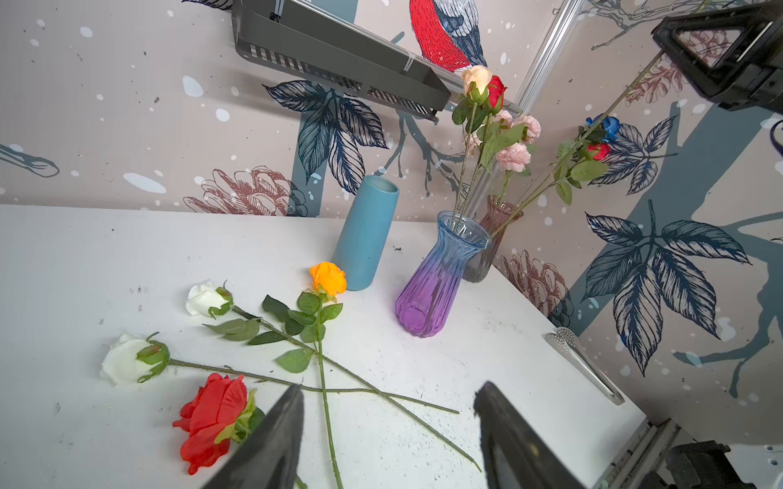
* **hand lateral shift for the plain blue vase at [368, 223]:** Left 0.034 m.
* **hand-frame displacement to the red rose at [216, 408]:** Left 0.183 m, down 0.195 m and forward 0.127 m.
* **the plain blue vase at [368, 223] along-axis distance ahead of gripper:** 0.404 m.
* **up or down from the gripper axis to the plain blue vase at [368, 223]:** Down.
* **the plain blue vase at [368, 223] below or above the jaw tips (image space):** Above.
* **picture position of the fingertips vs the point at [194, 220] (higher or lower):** Lower.
